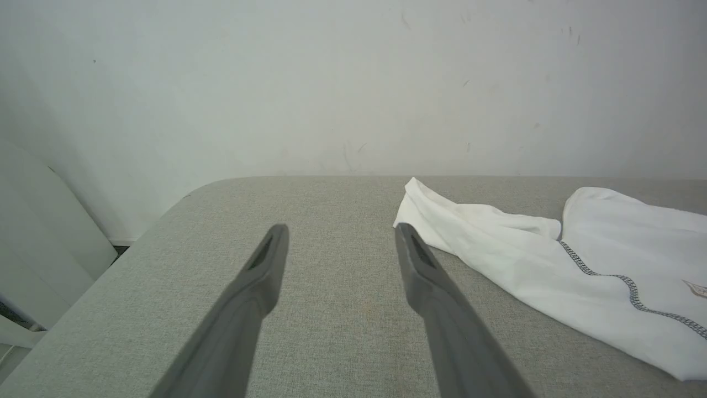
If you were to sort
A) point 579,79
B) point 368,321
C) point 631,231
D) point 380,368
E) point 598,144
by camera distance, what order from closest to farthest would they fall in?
point 380,368 → point 368,321 → point 631,231 → point 579,79 → point 598,144

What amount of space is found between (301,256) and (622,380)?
0.932 feet

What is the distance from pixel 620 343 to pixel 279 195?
0.412 metres

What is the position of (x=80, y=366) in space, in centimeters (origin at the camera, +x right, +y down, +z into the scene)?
(-24.2, 15.4, 22.6)

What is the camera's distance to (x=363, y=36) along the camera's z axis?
48.0 centimetres

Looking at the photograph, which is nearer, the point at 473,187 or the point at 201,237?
the point at 201,237

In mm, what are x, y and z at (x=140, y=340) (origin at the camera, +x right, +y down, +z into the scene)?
(-194, 134, 241)

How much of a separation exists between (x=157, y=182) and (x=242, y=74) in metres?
0.410

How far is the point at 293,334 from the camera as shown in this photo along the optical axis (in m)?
0.228

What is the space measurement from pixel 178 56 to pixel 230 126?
0.163 metres

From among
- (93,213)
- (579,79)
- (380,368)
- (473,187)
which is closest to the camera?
(380,368)

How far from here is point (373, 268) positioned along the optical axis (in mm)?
276

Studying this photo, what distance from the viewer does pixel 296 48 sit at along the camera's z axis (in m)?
0.503

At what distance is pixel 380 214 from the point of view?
356 mm

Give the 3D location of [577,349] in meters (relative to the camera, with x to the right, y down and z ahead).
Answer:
(0.172, 0.119, 0.199)

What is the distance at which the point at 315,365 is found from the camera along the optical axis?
0.679 ft

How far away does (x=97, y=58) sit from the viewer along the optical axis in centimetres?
54.5

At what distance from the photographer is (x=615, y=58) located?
45.2cm

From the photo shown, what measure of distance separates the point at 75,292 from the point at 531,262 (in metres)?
1.031

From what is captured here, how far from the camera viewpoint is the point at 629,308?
0.715ft

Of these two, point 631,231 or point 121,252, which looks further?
point 121,252

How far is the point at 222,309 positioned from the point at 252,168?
2.104ft

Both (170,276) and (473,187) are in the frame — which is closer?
(170,276)
